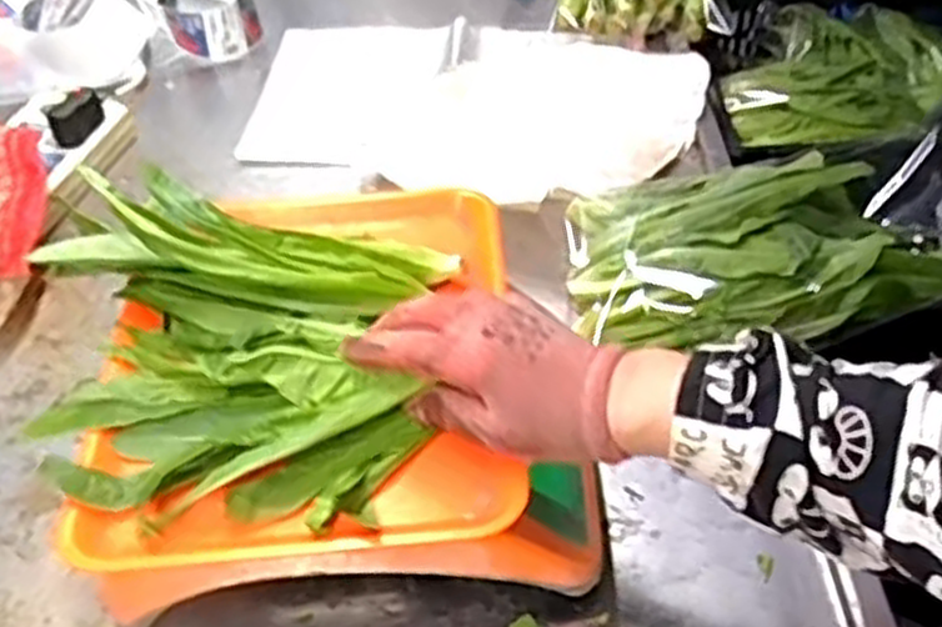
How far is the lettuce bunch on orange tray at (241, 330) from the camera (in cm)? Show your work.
Opposite edges: (30, 260), (458, 260)
Physical size ≈ 23.4 cm
Size in the image = 458 − 30 = 428 px
Focal length ≈ 960 px
Distance from the camera = focal length × physical size / size in the image = 960 × 23.4 / 428 = 52.5 cm
